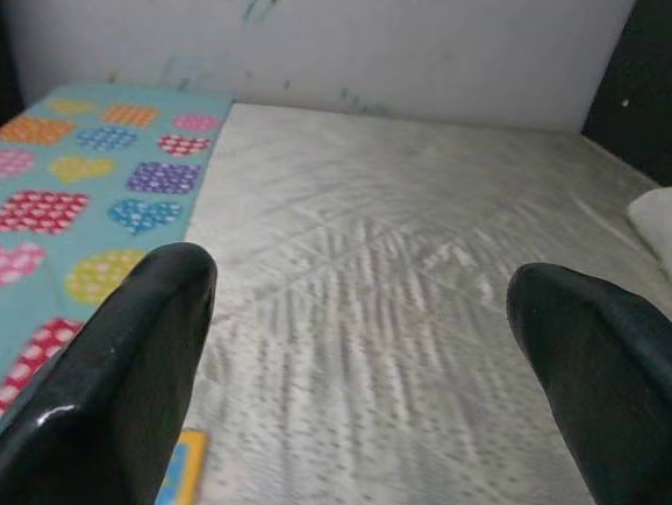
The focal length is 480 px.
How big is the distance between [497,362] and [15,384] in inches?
23.18

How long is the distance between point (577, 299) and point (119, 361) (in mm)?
72

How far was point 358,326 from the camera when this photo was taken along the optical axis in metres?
0.67

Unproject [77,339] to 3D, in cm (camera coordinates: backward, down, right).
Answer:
(-6.7, 1.2, -3.7)

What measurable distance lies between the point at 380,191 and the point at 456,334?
1.510 ft

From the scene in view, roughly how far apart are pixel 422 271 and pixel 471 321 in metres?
0.13

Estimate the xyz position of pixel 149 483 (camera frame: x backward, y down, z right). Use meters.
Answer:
(-0.074, 0.036, -0.029)

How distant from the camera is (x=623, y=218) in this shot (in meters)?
1.12

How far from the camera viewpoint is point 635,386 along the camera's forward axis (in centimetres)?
6.5

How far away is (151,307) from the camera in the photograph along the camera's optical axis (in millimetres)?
73

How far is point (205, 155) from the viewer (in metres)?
1.09

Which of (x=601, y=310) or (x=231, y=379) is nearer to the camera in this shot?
(x=601, y=310)

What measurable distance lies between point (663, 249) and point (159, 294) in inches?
42.91

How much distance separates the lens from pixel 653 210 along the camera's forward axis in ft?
3.31

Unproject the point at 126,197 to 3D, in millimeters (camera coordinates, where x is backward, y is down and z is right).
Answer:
(-893, -104, -397)

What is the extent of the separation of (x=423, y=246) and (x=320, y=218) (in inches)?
8.07

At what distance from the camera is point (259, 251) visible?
2.627 feet

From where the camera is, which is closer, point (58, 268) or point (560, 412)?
point (560, 412)

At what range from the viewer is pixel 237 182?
1009mm

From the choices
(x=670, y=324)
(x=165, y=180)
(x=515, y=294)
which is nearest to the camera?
(x=670, y=324)

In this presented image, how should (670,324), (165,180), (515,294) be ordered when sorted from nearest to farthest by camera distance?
1. (670,324)
2. (515,294)
3. (165,180)

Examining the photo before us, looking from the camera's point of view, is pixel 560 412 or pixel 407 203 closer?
pixel 560 412

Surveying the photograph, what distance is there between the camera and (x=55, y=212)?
82.0cm
